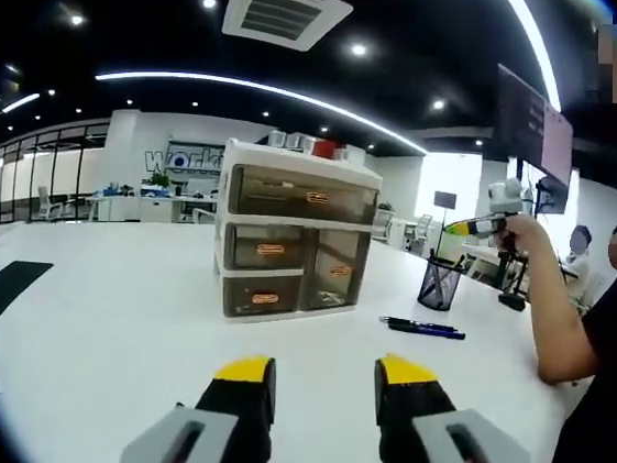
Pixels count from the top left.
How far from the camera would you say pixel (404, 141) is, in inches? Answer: Looks like 178.6 inches.
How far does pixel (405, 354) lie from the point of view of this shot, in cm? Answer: 25.8 centimeters or so.
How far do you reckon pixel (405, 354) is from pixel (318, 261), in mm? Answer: 181 millimeters or so.
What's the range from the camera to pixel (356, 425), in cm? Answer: Looks like 14.7 centimeters.
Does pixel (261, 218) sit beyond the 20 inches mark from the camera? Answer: no
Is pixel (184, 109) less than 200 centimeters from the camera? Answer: no
